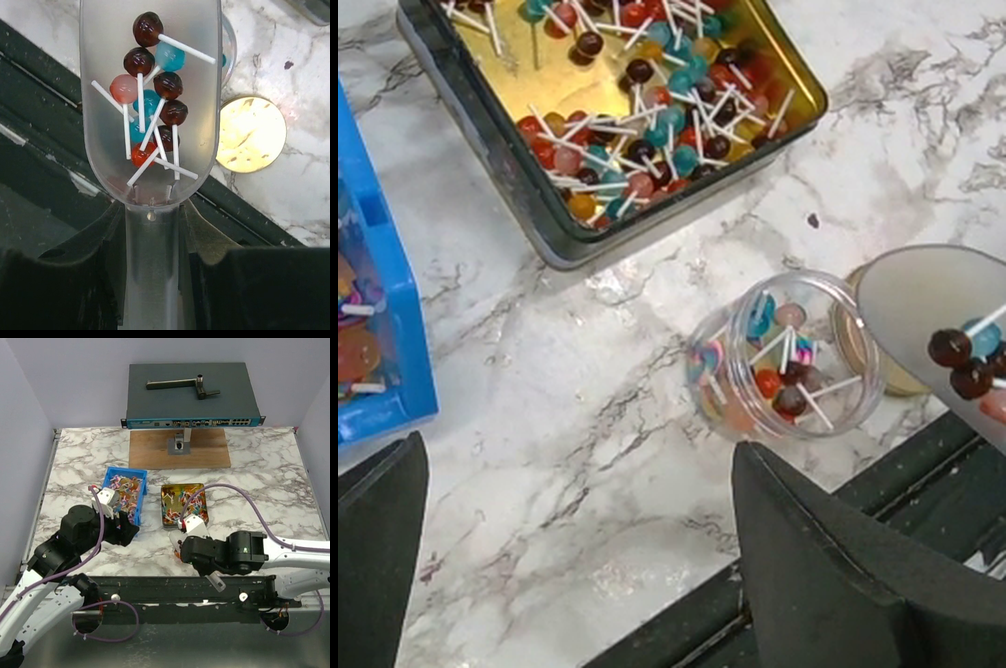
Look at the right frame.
am I lined up on the blue bin near (396,309) to within 4 cm
Reply YES or NO.
NO
Looking at the image, is the open gold tin near (456,94) situated on the gripper's left or right?
Left for the open gold tin near (456,94).
Give the along-axis distance from the fingertip plane to the blue bin near (396,309). In centimetres, please.
That'd be 9.4 cm.
At what distance from the camera does the open gold tin near (456,94) appear, in centimetres?
Approximately 36.4 cm.
